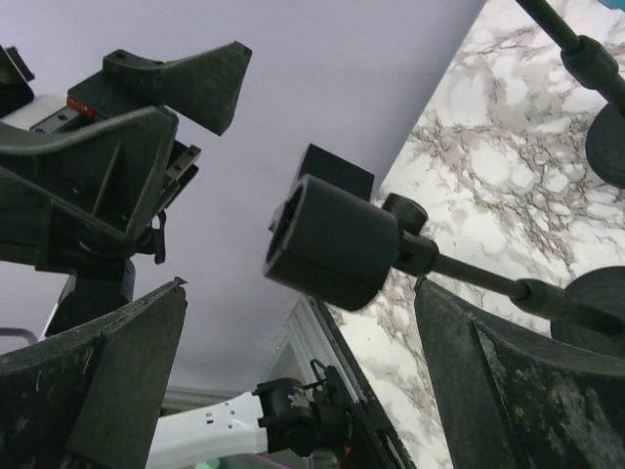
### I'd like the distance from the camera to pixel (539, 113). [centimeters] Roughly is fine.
Roughly 46 cm from the viewpoint.

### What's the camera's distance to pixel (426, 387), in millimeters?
Around 476 mm.

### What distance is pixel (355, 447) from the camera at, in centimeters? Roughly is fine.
Its depth is about 53 cm.

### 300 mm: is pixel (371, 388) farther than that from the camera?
Yes

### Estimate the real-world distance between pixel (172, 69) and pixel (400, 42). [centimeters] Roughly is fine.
~49 cm

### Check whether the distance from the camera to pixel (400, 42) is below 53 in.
Yes

